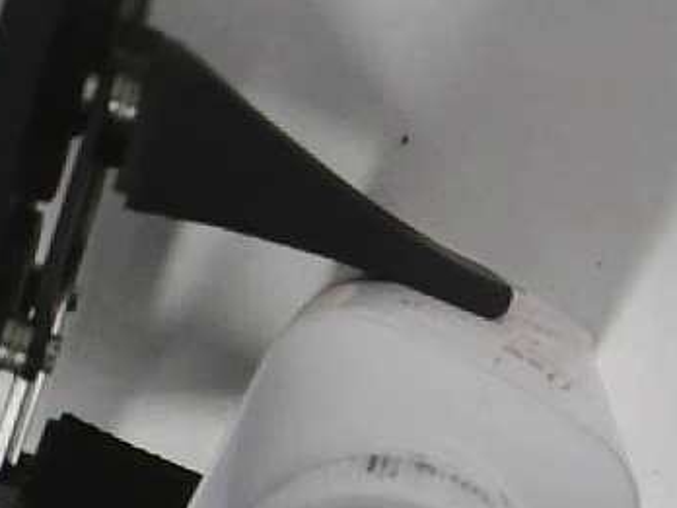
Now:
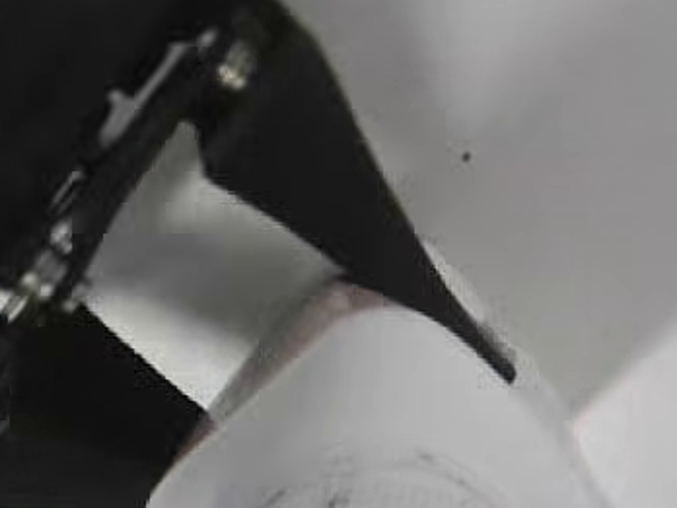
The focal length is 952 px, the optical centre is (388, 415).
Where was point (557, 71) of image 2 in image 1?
[494, 25]
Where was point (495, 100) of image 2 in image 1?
[443, 72]
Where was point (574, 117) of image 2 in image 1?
[525, 63]
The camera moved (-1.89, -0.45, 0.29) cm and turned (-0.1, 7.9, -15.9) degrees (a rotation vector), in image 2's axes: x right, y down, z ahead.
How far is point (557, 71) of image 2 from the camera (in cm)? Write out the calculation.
In image 1: (494, 25)
Lens distortion: small
Corrected for the turn = (494, 25) rotated by (0.1, -7.9, 15.9) degrees = (466, 54)
Disparity in x = 466 - 557 = -91 px
Pixels from centre = 466 - 388 = 78 px
Depth = (focal length * move right - pixels from centre * move ahead) / disparity = (952 * (-1.89) - 78 * 0.29) / (-91) = (-1799.28 - 22.62) / (-91) = -1821.9 / (-91) = 20.0 cm
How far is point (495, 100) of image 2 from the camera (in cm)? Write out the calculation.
In image 1: (443, 72)
Lens distortion: small
Corrected for the turn = (443, 72) rotated by (0.1, -7.9, 15.9) degrees = (405, 82)
Disparity in x = 405 - 495 = -90 px
Pixels from centre = 405 - 388 = 17 px
Depth = (focal length * move right - pixels from centre * move ahead) / disparity = (952 * (-1.89) - 17 * 0.29) / (-90) = (-1799.28 - 4.93) / (-90) = -1804.21 / (-90) = 20.0 cm
